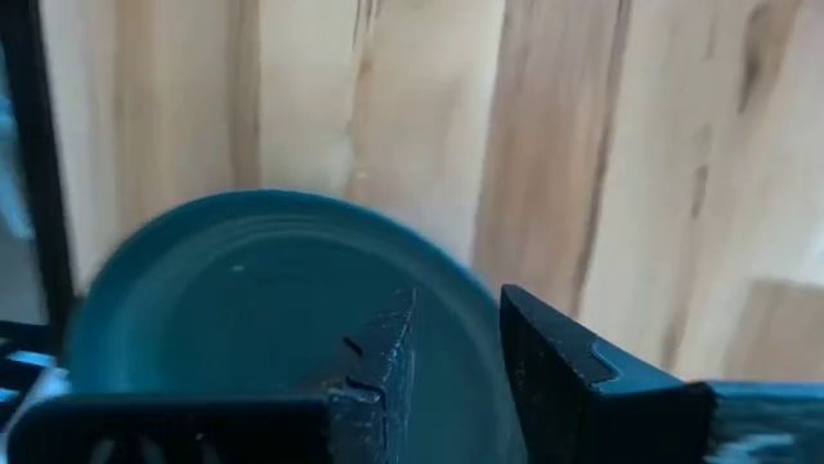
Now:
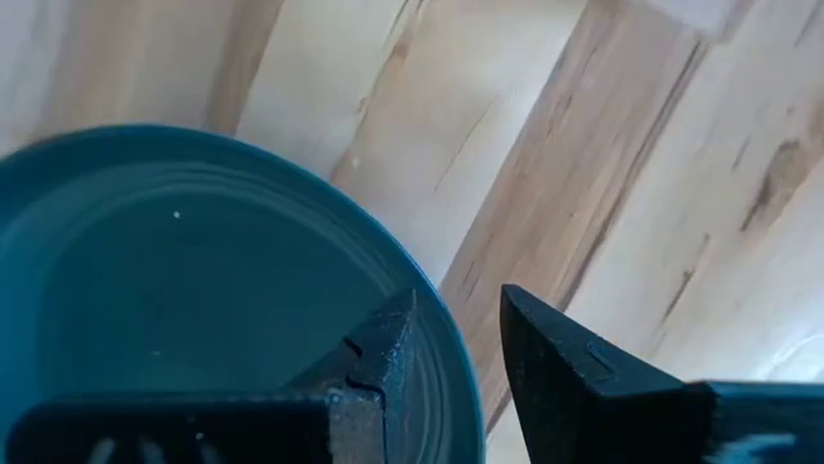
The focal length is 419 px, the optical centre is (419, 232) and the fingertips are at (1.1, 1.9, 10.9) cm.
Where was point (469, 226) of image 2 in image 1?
[477, 191]
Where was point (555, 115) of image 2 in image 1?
[518, 73]
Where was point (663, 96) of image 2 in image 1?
[612, 18]
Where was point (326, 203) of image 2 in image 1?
[348, 217]
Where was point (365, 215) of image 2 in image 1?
[382, 219]
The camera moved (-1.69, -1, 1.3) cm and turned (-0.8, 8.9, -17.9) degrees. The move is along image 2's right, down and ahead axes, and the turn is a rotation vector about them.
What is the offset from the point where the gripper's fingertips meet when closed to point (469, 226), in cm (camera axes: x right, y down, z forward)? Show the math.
Same point in image 1: (477, 191)
Lens distortion: small
Without the rotation = (477, 191) rotated by (0.8, -8.9, 17.9) degrees = (423, 195)
Disparity in x = 423 − 469 = -46 px
Pixels from centre = 423 − 419 = 4 px
Depth = (focal length × move right − pixels from centre × move ahead) / disparity = (419 × (-1.69) − 4 × 1.3) / (-46) = (-708.11 − 5.2) / (-46) = -713.31 / (-46) = 15.5 cm
Right of the camera = (x − centre x) × depth / focal length = (469 − 419) × 15.5 / 419 = 1.8 cm
Down from the camera = (y − centre y) × depth / focal length = (226 − 232) × 15.5 / 419 = -0.2 cm
From the fingertips = (right, down, depth) − fingertips = (1.8, -0.2, 15.5) − (1.1, 1.9, 10.9) = (0.7, -2.1, 4.6) cm
Between the fingers? no
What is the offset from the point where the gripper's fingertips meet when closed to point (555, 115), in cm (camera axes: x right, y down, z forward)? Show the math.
Same point in image 1: (518, 73)
Lens distortion: small
Without the rotation = (518, 73) rotated by (0.8, -8.9, 17.9) degrees = (496, 99)
Disparity in x = 496 − 555 = -59 px
Pixels from centre = 496 − 419 = 77 px
Depth = (focal length × move right − pixels from centre × move ahead) / disparity = (419 × (-1.69) − 77 × 1.3) / (-59) = (-708.11 − 100.1) / (-59) = -808.21 / (-59) = 13.7 cm
Right of the camera = (x − centre x) × depth / focal length = (555 − 419) × 13.7 / 419 = 4.4 cm
Down from the camera = (y − centre y) × depth / focal length = (115 − 232) × 13.7 / 419 = -3.8 cm
From the fingertips = (right, down, depth) − fingertips = (4.4, -3.8, 13.7) − (1.1, 1.9, 10.9) = (3.3, -5.7, 2.8) cm
Between the fingers? no
